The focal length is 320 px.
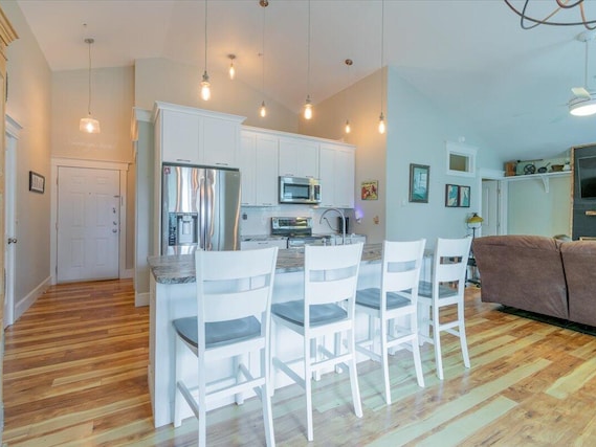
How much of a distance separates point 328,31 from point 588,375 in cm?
437

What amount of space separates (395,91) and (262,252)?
417 centimetres

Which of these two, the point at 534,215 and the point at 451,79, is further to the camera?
the point at 534,215

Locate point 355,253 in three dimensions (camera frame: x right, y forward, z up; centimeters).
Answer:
(34, 187, -18)

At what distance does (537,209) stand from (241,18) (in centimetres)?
719

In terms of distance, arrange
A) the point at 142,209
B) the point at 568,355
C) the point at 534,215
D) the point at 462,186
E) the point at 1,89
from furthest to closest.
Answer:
1. the point at 534,215
2. the point at 462,186
3. the point at 142,209
4. the point at 568,355
5. the point at 1,89

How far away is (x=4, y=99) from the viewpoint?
58.6 inches

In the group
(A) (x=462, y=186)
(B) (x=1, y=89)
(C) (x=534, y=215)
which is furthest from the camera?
(C) (x=534, y=215)

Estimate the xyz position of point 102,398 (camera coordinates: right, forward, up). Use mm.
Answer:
(-1259, 2053, -1125)

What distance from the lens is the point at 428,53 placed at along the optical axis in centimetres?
427

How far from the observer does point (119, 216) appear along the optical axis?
5.74m

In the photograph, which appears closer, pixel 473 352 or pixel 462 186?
pixel 473 352

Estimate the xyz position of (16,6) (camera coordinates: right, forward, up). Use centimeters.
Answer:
(-290, 328, 223)

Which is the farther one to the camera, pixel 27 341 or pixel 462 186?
pixel 462 186

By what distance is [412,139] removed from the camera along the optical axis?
16.5 feet

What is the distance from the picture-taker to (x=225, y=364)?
6.54 ft

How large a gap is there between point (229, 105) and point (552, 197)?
6.99 m

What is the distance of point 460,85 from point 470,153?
1.65m

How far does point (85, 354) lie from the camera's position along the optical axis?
105 inches

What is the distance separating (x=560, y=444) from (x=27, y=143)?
561 cm

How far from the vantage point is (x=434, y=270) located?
91.6 inches

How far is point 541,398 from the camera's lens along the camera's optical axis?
2.10m

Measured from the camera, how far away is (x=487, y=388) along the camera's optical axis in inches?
86.9
